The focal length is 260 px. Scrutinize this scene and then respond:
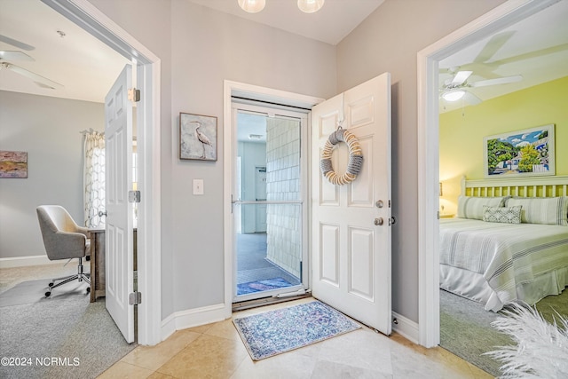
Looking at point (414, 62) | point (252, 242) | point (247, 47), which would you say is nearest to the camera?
point (414, 62)

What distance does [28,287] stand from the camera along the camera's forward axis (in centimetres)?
302

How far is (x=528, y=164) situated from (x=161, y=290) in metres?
5.13

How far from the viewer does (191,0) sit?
2.09 metres

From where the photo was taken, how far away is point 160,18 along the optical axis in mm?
1899

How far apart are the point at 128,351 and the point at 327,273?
65.5 inches

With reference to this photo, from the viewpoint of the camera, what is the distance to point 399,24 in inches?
79.8

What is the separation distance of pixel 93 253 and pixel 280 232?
192cm

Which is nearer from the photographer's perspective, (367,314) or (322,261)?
(367,314)

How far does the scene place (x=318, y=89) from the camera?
2688 millimetres

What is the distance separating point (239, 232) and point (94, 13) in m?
1.91

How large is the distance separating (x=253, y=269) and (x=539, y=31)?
3743 millimetres

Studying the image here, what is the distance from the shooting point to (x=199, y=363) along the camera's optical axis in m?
1.62

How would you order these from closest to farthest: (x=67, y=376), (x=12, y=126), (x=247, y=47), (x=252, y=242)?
(x=67, y=376), (x=247, y=47), (x=252, y=242), (x=12, y=126)

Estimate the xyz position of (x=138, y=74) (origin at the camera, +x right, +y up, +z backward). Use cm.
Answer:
(-104, 83, -185)

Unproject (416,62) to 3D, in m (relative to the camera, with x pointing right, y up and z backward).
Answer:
(0.97, 0.93, -1.89)

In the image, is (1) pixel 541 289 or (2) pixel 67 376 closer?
(2) pixel 67 376

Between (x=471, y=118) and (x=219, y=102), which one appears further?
(x=471, y=118)

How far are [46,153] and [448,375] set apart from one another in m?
5.63

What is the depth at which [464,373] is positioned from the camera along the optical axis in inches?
60.0

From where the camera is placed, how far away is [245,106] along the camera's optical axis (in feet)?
8.33

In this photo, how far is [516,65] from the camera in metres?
3.19

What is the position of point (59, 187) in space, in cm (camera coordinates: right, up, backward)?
(-362, 3, -415)
